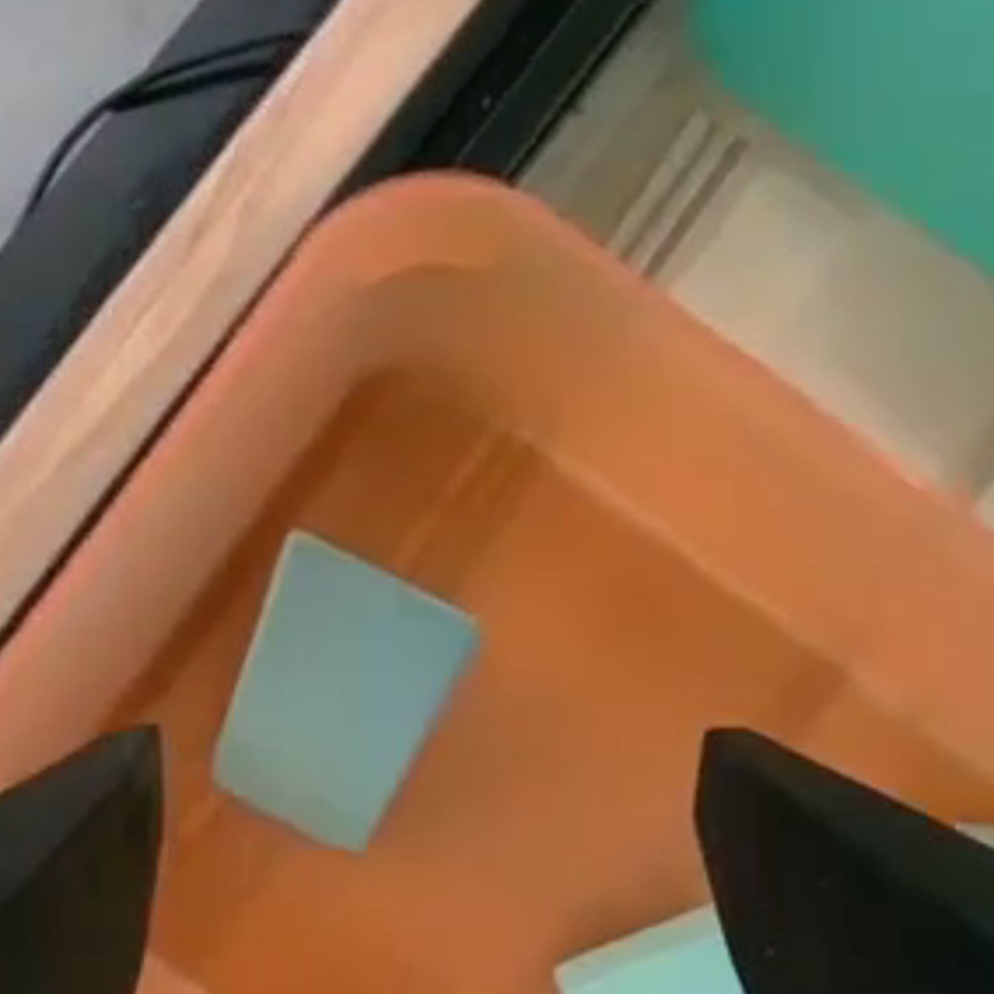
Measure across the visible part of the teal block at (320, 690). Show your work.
Real size ≈ 2.8 cm
Edge pixels: (249, 654), (421, 741)
Size in pixels = √((421 - 249)² + (741 - 654)²) = 193 px
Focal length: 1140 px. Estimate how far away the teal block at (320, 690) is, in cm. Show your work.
Distance from the camera = focal length · real size / size in pixels = 1140 · 2.8 / 193 = 16.5 cm
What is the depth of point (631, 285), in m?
0.13
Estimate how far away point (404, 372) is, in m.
0.19
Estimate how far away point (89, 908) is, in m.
0.08
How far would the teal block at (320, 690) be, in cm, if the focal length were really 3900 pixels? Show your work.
Distance from the camera = focal length · real size / size in pixels = 3900 · 2.8 / 193 = 56.6 cm
